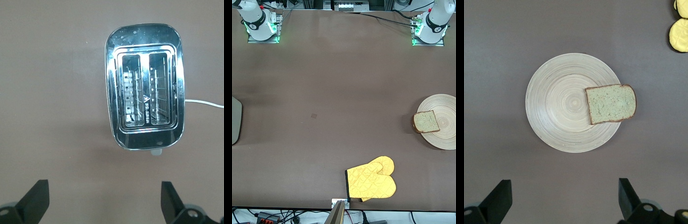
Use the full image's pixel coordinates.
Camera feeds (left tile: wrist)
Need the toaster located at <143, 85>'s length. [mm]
245

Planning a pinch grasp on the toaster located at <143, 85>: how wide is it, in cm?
15.4

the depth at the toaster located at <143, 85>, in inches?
14.8

